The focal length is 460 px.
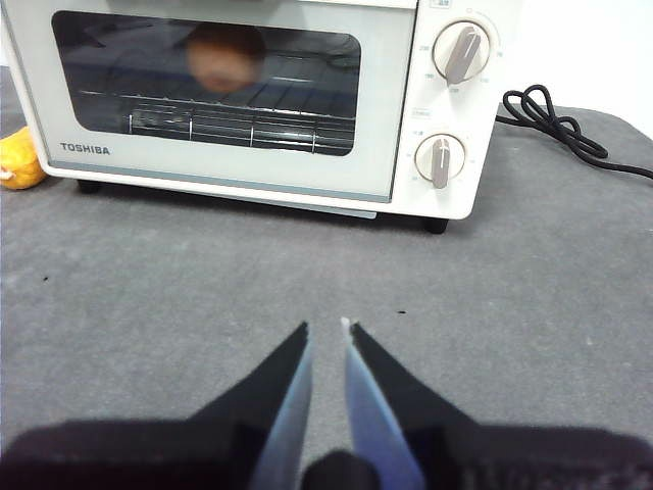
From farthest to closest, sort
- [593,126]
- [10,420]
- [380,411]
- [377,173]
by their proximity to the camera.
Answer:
[593,126], [377,173], [10,420], [380,411]

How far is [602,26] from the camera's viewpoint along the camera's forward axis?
0.687m

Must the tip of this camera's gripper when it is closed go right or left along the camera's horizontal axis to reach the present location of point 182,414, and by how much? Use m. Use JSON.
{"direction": "left", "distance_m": 0.079}

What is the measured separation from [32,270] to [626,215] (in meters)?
0.524

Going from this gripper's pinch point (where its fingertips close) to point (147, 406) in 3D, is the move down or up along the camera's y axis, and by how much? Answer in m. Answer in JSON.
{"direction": "down", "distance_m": 0.060}

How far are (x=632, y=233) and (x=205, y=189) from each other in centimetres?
39.0

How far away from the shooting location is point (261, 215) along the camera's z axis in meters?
0.411

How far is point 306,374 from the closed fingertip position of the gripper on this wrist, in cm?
2.5

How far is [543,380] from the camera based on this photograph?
0.278 metres

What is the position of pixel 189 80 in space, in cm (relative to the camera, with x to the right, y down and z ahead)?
(-10.7, -12.0, 34.0)

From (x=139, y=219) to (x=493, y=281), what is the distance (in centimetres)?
29.3

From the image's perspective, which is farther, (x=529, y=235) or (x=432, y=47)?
(x=529, y=235)

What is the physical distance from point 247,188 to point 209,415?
31.4 centimetres

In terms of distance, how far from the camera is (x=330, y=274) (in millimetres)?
348

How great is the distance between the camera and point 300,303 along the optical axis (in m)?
0.318

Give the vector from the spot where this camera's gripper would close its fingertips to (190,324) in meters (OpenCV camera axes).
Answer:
(-0.092, 0.026, 0.160)

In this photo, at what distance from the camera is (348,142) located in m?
0.352

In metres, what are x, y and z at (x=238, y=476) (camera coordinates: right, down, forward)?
(-0.013, 0.030, 0.060)

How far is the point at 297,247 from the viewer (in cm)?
37.4

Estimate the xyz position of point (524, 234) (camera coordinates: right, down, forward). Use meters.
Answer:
(0.172, -0.008, 0.417)

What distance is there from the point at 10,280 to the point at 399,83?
0.300 meters

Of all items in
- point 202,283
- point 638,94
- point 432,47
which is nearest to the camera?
point 432,47

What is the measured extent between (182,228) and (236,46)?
0.151m

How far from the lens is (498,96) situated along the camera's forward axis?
1.040ft

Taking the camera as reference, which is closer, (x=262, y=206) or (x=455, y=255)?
(x=455, y=255)

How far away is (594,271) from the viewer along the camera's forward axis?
37.6 cm

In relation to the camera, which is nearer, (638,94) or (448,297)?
(448,297)
